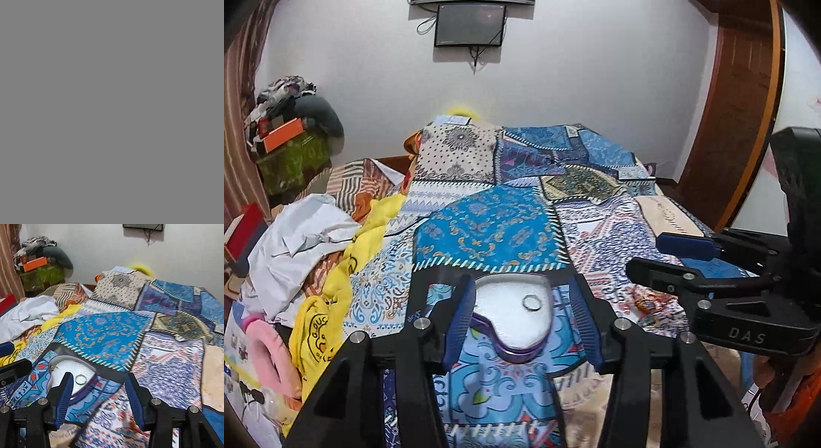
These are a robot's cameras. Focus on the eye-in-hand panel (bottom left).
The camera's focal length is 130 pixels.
### Depth of the box located at (x=69, y=366) from the viewer?
1) 0.480 metres
2) 0.255 metres
2)

### Looking at this photo, is pixel (x=69, y=308) or pixel (x=93, y=401) farther from where the picture was taken?
1) pixel (x=69, y=308)
2) pixel (x=93, y=401)
1)

### Less than 0.19 metres from the camera: is that where pixel (x=162, y=340) is?
1) No
2) Yes
1)

### Which of pixel (x=92, y=300) or pixel (x=81, y=244) is the shorter distance from the camera?
1) pixel (x=92, y=300)
2) pixel (x=81, y=244)
1)

### How far does the camera sit from pixel (x=72, y=250)?
1) 0.674 metres
2) 1.376 metres
2)

### What is the depth value of pixel (x=184, y=302)?
1) 1.127 metres
2) 0.615 metres
2)

